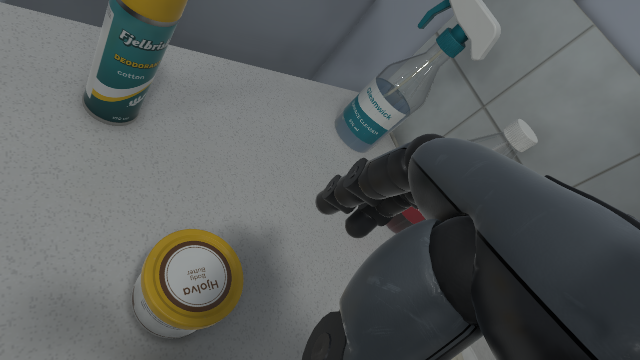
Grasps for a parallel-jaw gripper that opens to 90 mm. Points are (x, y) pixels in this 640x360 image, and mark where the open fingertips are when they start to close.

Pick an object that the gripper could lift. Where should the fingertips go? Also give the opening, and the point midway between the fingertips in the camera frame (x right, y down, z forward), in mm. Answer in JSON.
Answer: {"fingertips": [[138, 245], [223, 331]], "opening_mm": 90, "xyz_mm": [-103, 82, 279]}

